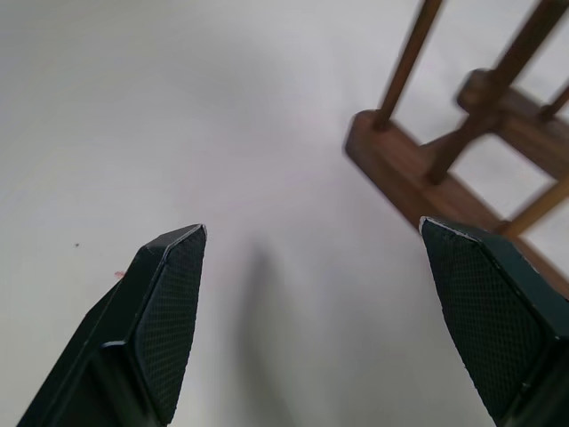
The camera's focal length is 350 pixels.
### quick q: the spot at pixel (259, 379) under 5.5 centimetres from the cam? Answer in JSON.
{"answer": false}

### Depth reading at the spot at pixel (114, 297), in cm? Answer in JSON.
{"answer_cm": 6.4}

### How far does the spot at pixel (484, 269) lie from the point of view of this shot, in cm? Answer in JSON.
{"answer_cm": 7.1}

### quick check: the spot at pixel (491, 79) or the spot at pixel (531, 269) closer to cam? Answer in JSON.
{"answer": "spot at pixel (531, 269)"}

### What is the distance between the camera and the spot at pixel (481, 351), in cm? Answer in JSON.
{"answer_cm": 7.2}

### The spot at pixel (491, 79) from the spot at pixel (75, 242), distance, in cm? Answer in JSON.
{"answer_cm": 17.1}

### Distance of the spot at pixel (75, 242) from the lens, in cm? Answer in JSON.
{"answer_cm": 14.6}

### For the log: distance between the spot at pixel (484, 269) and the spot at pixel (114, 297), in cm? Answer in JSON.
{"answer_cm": 7.3}

